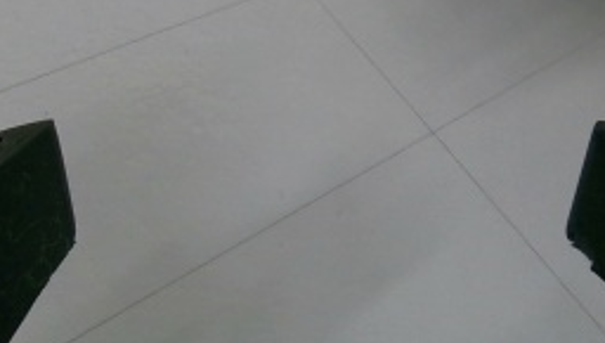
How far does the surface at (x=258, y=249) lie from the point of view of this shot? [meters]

0.169 meters, roughly.

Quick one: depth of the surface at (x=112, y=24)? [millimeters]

About 203 millimeters.

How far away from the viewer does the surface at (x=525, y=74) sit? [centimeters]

I'd say 22.9 centimeters.

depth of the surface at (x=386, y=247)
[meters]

0.178 meters.

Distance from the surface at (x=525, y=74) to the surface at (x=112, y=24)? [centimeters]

~17.6 centimeters

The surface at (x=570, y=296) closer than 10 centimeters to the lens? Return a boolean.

false

